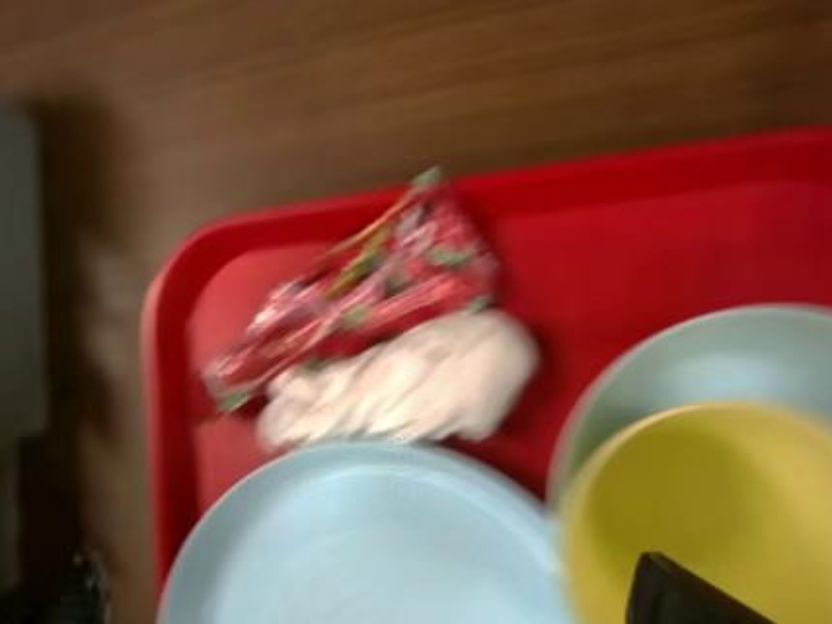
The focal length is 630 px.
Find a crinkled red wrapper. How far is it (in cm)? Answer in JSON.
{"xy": [408, 272], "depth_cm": 24.5}
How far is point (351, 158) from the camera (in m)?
0.27
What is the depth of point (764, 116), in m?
0.23
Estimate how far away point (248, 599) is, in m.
0.27
